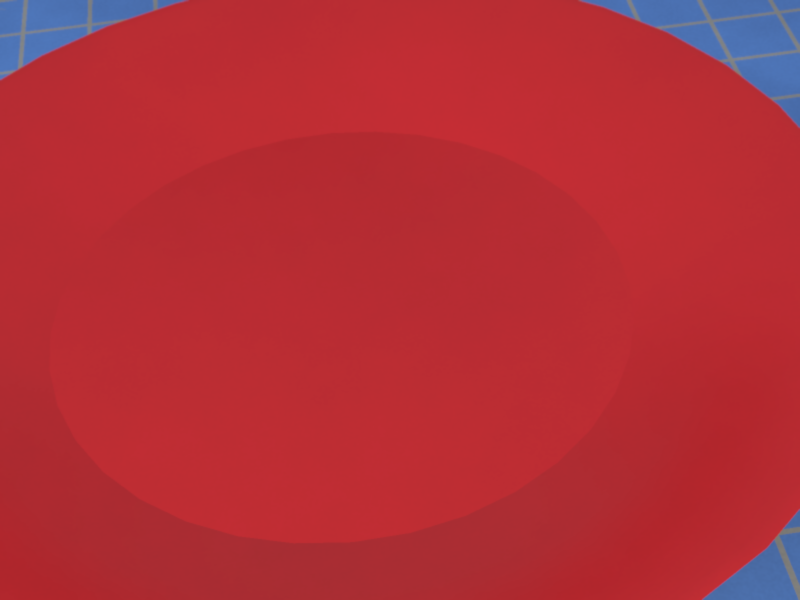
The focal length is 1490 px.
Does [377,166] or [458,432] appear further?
[377,166]

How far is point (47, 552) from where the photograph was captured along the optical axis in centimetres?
27.7

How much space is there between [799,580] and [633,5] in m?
0.198

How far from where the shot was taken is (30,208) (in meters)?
0.355

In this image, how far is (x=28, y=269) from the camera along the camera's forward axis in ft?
1.126

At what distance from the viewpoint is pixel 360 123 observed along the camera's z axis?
0.380 m

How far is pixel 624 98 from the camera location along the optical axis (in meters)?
0.366

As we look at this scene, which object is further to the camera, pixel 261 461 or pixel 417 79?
pixel 417 79

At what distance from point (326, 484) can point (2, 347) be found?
0.082 m

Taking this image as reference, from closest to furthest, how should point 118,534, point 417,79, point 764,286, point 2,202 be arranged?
point 118,534, point 764,286, point 2,202, point 417,79

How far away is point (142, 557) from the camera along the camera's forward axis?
279 millimetres

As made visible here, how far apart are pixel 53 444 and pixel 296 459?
0.051 metres

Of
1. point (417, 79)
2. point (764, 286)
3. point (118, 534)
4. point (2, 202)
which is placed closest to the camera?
point (118, 534)

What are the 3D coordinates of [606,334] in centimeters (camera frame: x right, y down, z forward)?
(4.5, 0.7, 32.1)

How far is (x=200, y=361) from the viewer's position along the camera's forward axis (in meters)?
0.323

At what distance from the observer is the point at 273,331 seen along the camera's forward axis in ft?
1.077

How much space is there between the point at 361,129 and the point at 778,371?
13.3 cm

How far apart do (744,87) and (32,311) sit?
0.175 meters

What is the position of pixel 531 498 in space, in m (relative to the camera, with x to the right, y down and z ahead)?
(0.026, 0.039, 0.288)

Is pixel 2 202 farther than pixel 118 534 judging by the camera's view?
Yes

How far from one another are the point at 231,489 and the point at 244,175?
10.0cm

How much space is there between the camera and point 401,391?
1.026 feet

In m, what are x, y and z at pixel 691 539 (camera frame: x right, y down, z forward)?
(0.052, 0.043, 0.264)
